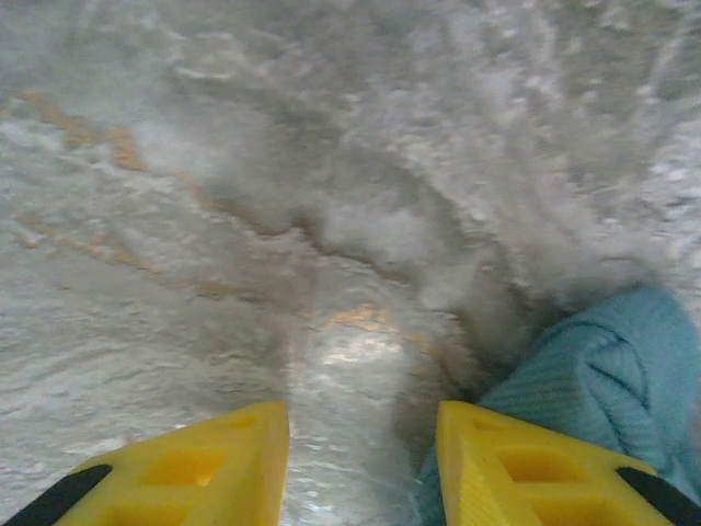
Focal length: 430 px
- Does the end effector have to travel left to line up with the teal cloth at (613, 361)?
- nope
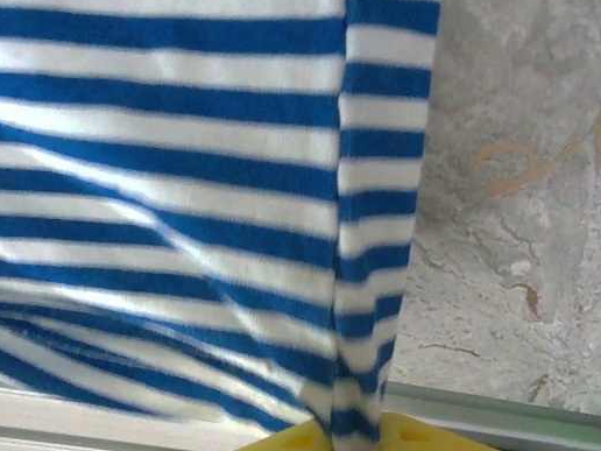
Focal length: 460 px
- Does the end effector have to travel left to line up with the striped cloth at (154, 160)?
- yep
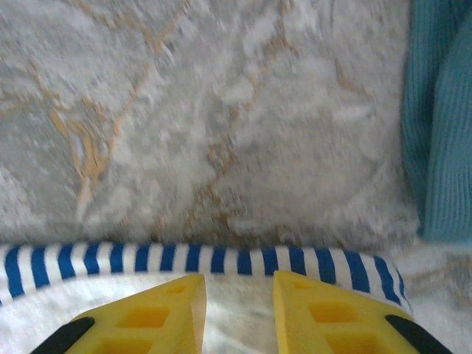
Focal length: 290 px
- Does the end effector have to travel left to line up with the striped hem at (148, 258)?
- yep
